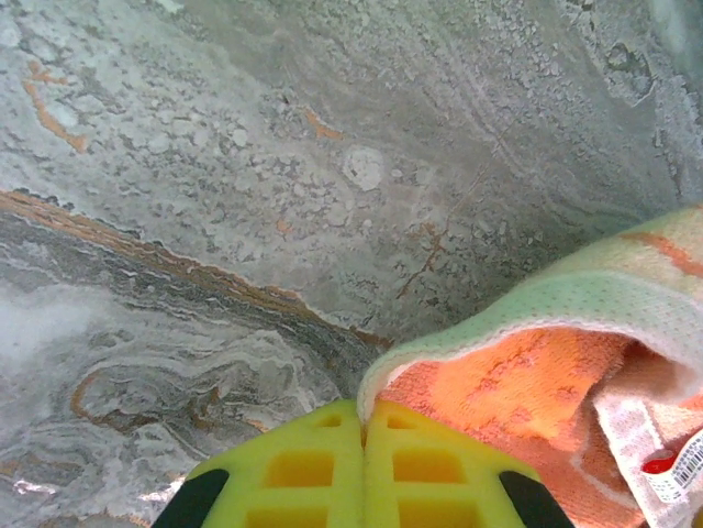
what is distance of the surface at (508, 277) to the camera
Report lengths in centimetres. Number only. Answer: 12.4
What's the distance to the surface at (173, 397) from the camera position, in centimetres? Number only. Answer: 9.3
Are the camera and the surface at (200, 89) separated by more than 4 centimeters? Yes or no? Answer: Yes
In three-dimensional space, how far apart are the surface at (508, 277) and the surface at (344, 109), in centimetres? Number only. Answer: 6.6
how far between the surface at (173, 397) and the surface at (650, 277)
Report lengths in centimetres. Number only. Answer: 10.1
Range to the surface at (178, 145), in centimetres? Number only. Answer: 8.7
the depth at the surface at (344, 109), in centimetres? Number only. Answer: 9.9
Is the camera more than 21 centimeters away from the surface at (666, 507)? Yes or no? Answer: No
